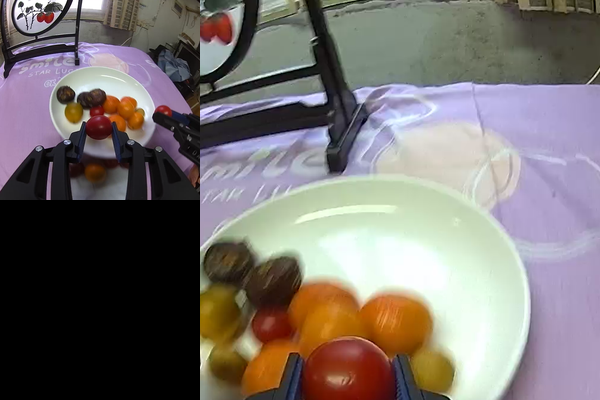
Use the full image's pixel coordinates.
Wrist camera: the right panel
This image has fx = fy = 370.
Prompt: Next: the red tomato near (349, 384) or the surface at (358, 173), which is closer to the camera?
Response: red tomato near (349, 384)

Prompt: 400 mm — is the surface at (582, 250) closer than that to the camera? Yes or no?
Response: Yes.

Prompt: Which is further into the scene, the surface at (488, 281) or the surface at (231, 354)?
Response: surface at (488, 281)

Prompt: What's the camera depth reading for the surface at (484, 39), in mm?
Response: 950

